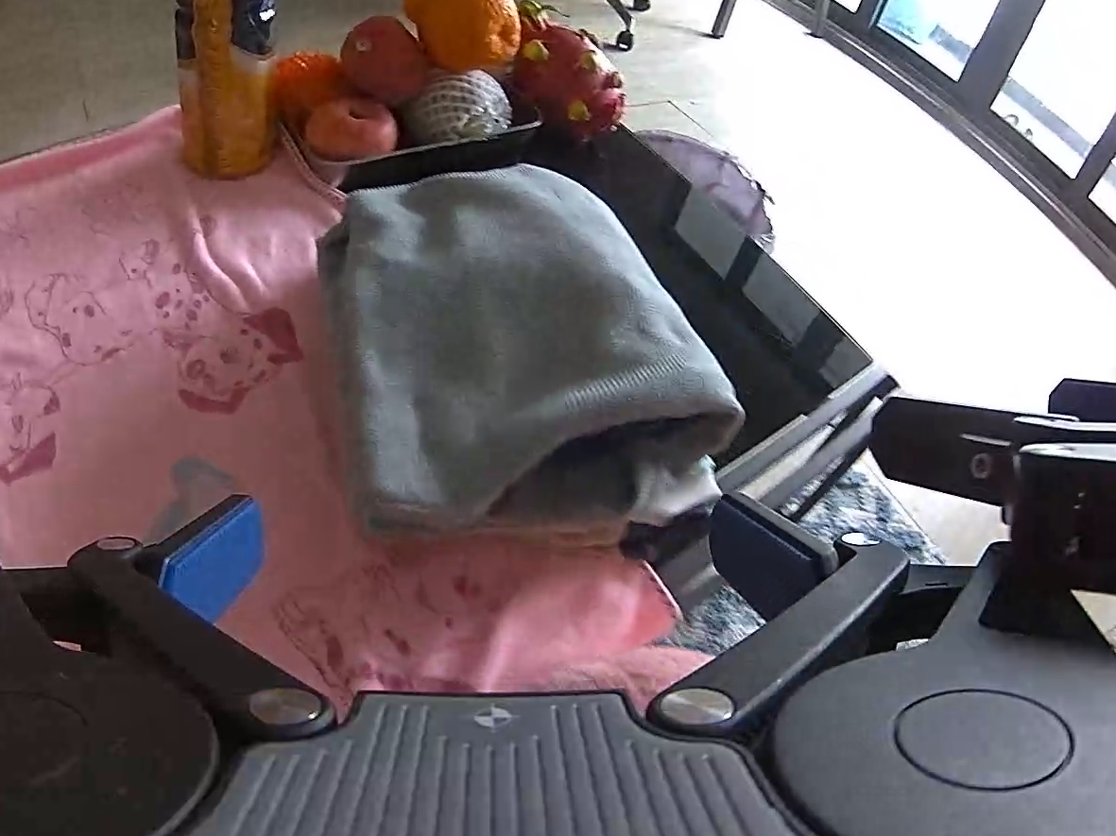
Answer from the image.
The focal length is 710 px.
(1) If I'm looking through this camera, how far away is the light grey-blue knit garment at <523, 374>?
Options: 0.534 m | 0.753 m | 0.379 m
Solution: 0.379 m
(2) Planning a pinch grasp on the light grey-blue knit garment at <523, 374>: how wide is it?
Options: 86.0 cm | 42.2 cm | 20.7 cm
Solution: 20.7 cm
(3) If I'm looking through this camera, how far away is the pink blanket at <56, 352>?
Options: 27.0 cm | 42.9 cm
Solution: 42.9 cm
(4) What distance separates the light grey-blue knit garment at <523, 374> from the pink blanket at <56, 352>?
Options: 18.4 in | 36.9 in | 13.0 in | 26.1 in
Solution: 13.0 in
